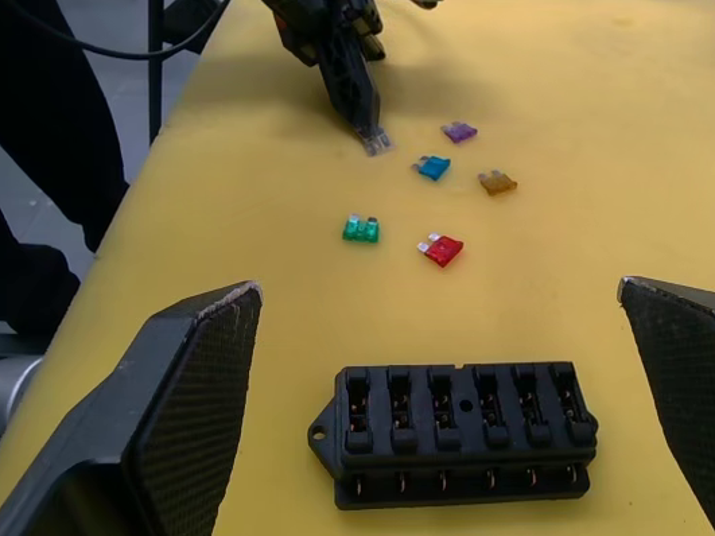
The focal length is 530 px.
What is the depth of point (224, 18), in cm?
41.6
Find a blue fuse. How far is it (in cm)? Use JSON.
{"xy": [431, 166], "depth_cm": 30.7}
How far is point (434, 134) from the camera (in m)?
0.334
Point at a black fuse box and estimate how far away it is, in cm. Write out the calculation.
Position in the image: (408, 435)
Edge pixels: (308, 438), (595, 432)
Apparent span = sqrt((595 - 308)^2 + (438 - 432)^2) = 287 px
True span ≈ 10.1 cm
Depth = focal length * true span / apparent span = 530 * 10.1 / 287 = 18.7 cm
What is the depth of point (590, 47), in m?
0.426
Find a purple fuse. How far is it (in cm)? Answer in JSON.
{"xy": [458, 131], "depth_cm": 33.4}
